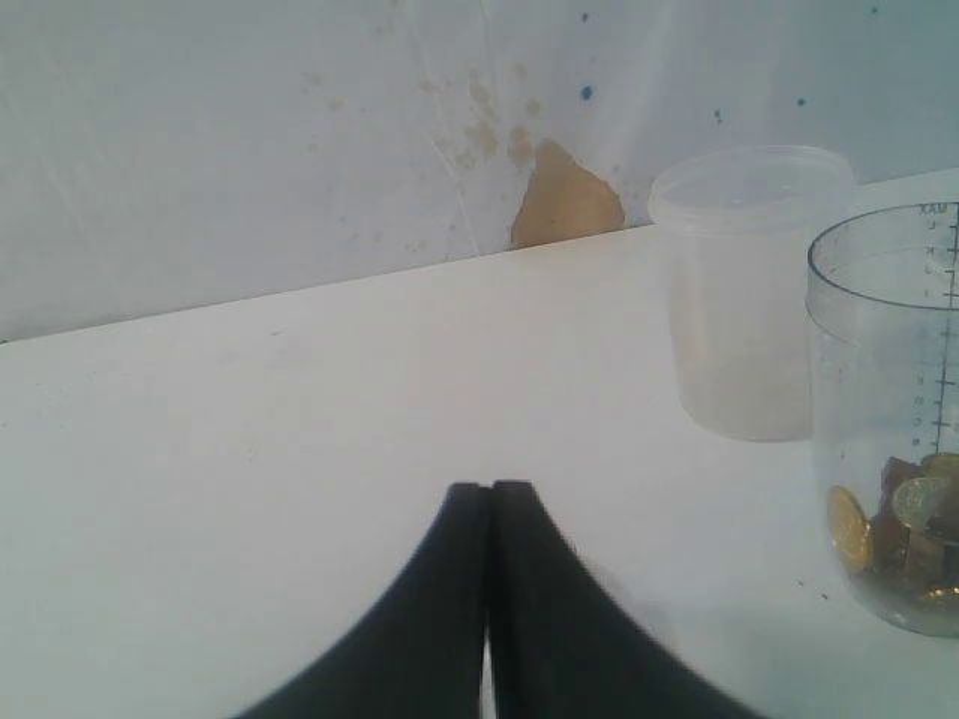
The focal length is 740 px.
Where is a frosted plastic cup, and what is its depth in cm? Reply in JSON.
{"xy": [740, 213], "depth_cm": 34.4}
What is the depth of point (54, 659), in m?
0.363
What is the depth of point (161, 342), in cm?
66.6
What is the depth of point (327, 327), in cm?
63.2
